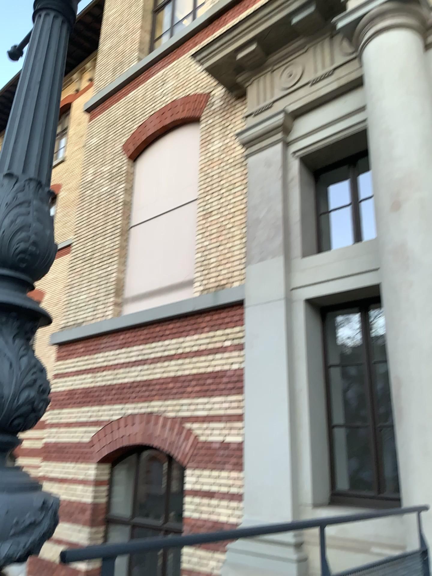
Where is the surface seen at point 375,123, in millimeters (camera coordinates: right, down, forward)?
(1343, -1322, 4004)

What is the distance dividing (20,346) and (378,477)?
4.11 metres

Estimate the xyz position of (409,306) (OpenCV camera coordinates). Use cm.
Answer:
(134, 17, 330)

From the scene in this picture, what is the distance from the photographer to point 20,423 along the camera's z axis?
1032mm

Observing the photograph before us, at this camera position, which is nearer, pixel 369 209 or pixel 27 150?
pixel 27 150

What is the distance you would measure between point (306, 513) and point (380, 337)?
1767mm

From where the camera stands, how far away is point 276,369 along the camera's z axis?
485cm

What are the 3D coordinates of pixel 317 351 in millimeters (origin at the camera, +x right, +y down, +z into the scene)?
(1047, 708, 4910)

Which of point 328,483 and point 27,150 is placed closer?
point 27,150

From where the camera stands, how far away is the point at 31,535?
938 millimetres

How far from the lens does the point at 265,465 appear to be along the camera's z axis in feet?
15.0

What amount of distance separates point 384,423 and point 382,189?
2.15m

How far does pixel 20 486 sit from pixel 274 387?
4021 mm

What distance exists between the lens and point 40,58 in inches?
54.6

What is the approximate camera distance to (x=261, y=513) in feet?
14.6

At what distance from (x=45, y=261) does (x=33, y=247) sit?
0.07 meters

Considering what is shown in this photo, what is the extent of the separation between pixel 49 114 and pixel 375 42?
3838mm

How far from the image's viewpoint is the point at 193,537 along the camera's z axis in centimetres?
136

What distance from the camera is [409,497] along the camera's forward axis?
301 centimetres

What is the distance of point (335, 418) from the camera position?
15.5ft
